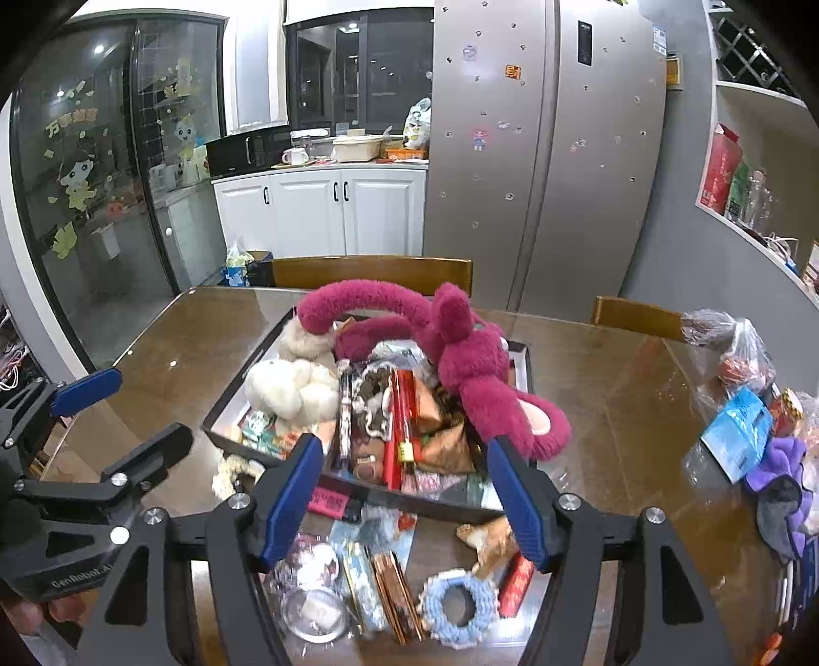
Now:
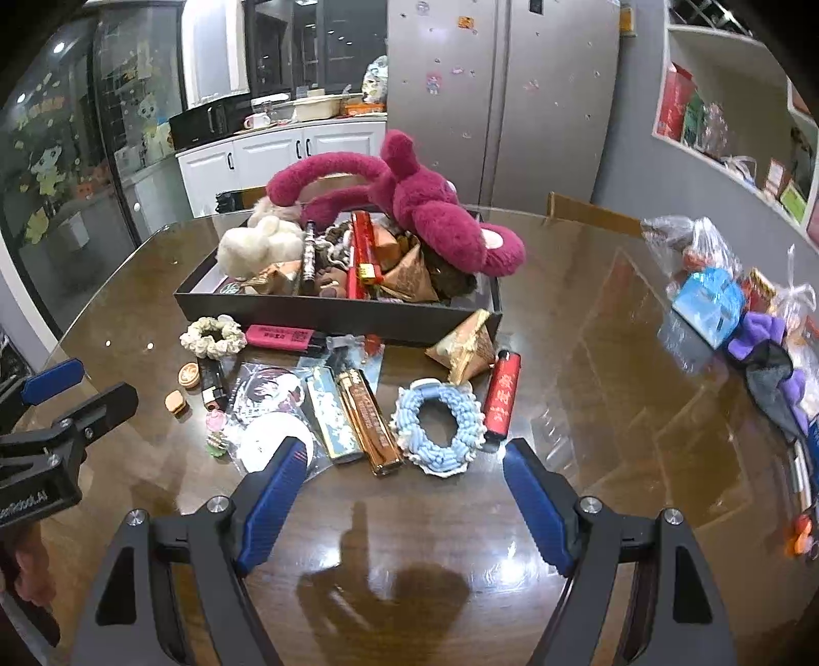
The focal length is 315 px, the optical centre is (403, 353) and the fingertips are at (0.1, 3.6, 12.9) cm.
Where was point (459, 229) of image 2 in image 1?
[508, 426]
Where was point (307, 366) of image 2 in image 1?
[341, 535]
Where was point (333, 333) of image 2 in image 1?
[368, 503]
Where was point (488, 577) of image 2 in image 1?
out of view
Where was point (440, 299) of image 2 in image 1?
[477, 471]
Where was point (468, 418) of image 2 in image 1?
[485, 607]
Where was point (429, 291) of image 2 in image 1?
[467, 465]
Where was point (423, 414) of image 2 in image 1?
[447, 596]
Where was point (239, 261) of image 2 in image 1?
[269, 409]
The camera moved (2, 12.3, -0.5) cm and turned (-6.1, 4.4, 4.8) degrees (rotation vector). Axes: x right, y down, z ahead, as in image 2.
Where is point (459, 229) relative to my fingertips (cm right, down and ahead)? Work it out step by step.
In image 1: (508, 426)
Lens distortion: too large to triangulate
Estimated depth ≈ 23.2 cm
Right of the camera ≈ 4.4 cm
Down from the camera ≈ -9.8 cm
From the fingertips = (right, down, depth) − fingertips = (4.4, -9.8, 23.2) − (0.1, 3.6, 12.9) = (4.3, -13.4, 10.3) cm
Would closing now pinch that exact spot? no
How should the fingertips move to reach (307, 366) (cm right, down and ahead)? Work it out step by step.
In image 1: (341, 535)
Lens distortion: too large to triangulate
Estimated depth ≈ 25.3 cm
Right of the camera ≈ -8.0 cm
Down from the camera ≈ 1.0 cm
From the fingertips = (right, down, depth) − fingertips = (-8.0, 1.0, 25.3) − (0.1, 3.6, 12.9) = (-8.1, -2.6, 12.4) cm
Would closing now pinch that exact spot? no
